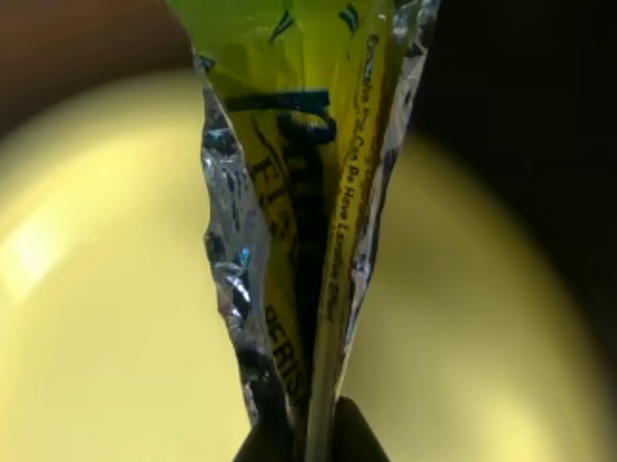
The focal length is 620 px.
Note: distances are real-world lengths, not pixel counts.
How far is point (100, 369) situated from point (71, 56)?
0.092 metres

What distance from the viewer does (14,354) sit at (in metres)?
0.170

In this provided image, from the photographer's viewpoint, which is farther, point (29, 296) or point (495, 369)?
point (29, 296)

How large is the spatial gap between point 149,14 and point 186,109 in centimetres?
3.8

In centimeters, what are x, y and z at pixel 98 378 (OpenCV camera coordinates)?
(-5.7, 4.0, 16.8)

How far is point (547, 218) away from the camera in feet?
0.480

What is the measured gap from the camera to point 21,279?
0.167 meters

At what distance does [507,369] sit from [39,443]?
126 mm

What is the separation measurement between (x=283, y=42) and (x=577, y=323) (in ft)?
0.316

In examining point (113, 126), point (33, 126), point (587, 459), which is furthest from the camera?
point (33, 126)

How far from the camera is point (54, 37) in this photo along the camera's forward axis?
18.6 cm

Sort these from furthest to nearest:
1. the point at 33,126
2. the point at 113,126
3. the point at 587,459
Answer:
1. the point at 33,126
2. the point at 113,126
3. the point at 587,459

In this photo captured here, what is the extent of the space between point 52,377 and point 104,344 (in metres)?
0.018

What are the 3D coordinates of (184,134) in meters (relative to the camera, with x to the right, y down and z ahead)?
(-0.032, -0.025, 0.160)

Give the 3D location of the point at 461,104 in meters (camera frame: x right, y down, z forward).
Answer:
(0.038, -0.031, 0.153)

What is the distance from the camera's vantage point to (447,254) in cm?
15.1

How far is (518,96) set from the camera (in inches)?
5.89

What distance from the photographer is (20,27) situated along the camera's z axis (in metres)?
0.190

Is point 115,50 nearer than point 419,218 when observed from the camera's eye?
No

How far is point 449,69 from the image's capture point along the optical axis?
15.4cm

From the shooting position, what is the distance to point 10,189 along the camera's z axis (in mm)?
164
